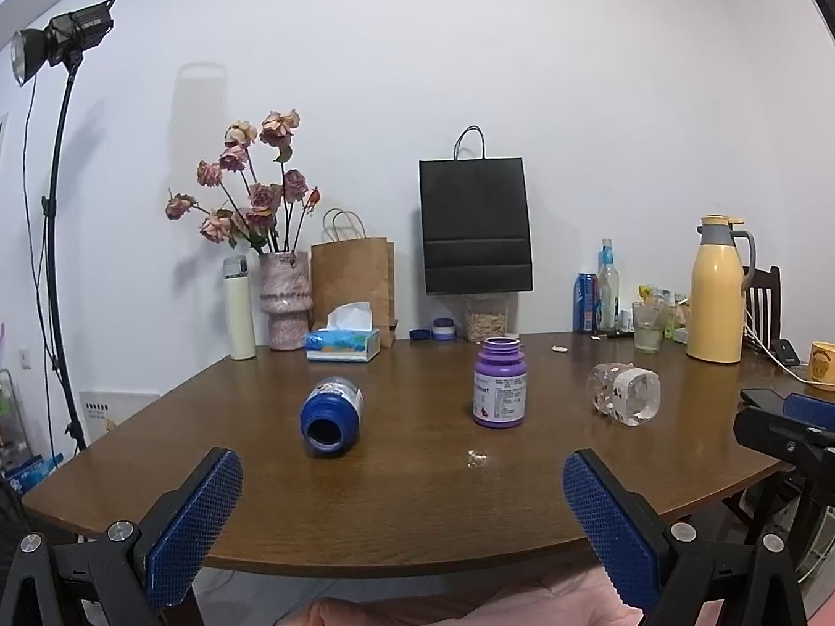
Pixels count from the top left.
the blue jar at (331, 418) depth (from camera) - 355 millimetres
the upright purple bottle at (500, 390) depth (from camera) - 410 millimetres
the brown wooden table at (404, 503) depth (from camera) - 291 millimetres
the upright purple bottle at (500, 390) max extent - 106 millimetres
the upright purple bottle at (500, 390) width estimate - 63 millimetres
